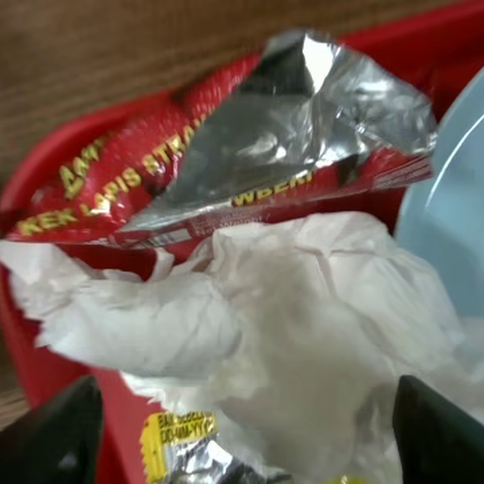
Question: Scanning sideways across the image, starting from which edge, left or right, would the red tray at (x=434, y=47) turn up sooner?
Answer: right

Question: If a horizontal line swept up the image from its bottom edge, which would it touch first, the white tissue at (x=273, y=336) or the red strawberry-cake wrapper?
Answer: the white tissue

